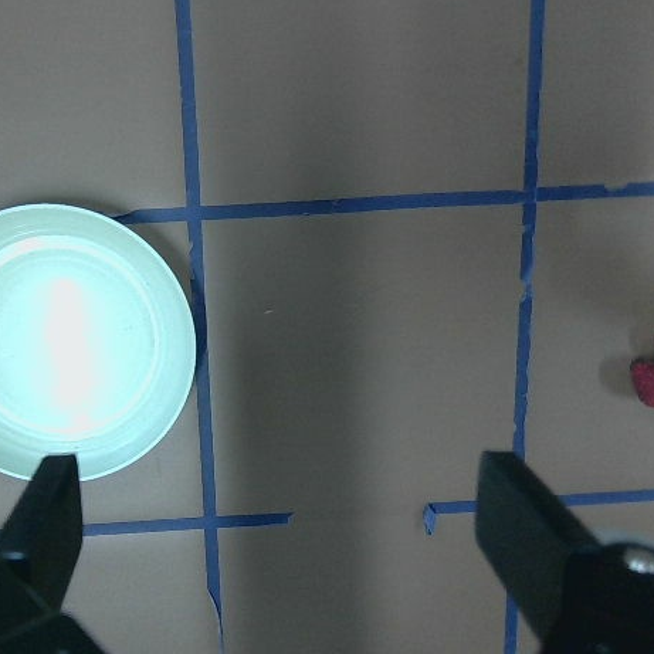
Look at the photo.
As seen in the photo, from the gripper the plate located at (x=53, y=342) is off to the left.
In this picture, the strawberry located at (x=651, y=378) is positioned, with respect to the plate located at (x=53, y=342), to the right.
